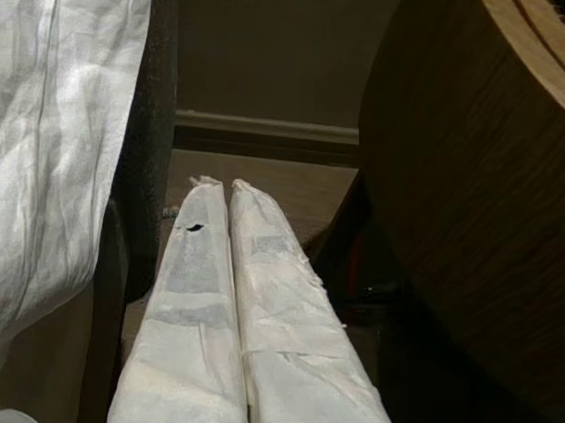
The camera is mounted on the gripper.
**Question:** Please tell me the depth of pixel <563, 413> as seen from the camera. Use inches.
**Answer:** approx. 12.4 inches

**Question:** Compared to pixel <82, 100>, how much farther from the lens is pixel <276, 158>? Use inches.
**Answer:** approx. 26.9 inches

**Question:** How much distance separates the camera from pixel <83, 137>? Use inches.
**Answer:** approx. 8.7 inches

